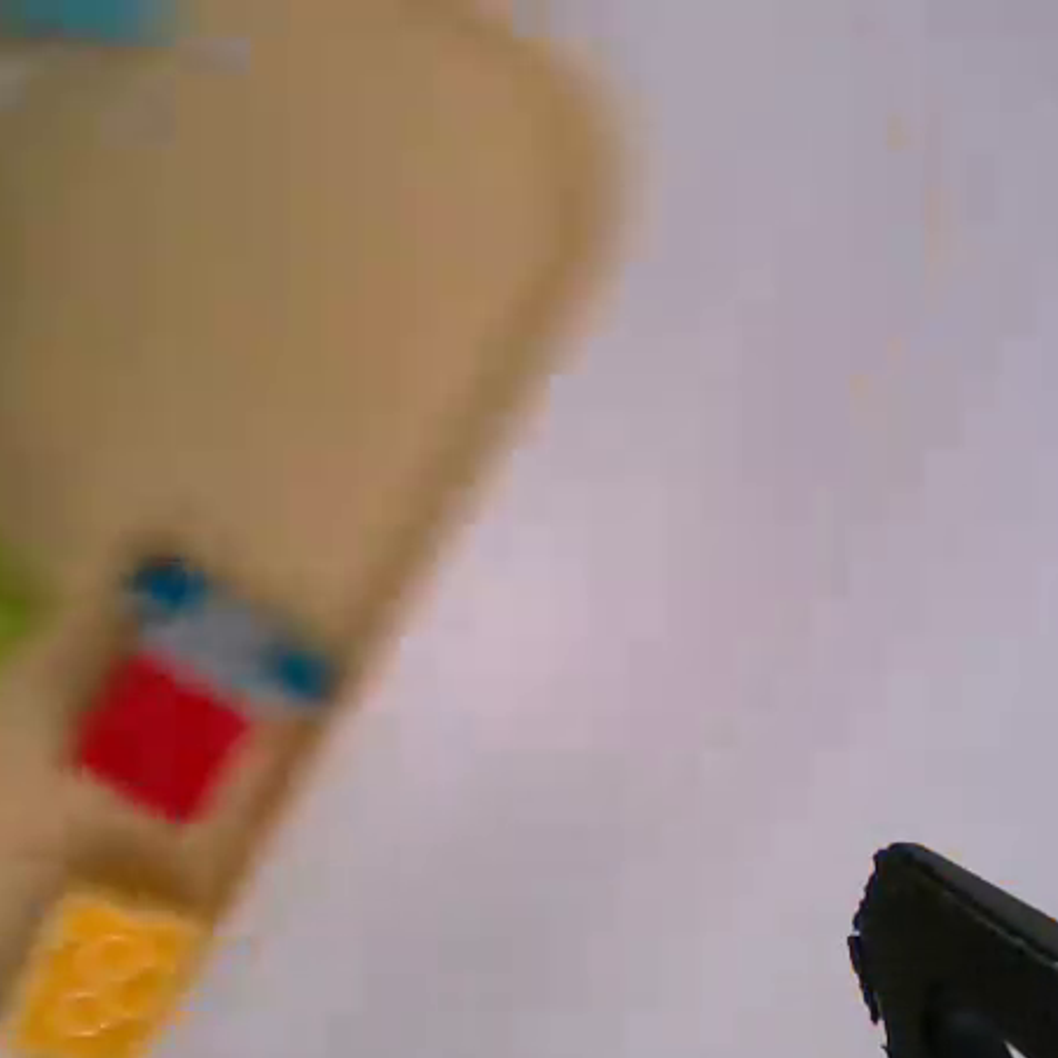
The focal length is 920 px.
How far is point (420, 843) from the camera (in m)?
0.245
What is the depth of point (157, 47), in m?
0.181
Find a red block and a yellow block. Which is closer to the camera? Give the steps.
Red block: pixel (160, 733), depth ≈ 21.0 cm
Yellow block: pixel (104, 981), depth ≈ 23.3 cm
Comparison: 21.0 < 23.3
Closer: red block
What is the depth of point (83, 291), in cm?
19.1
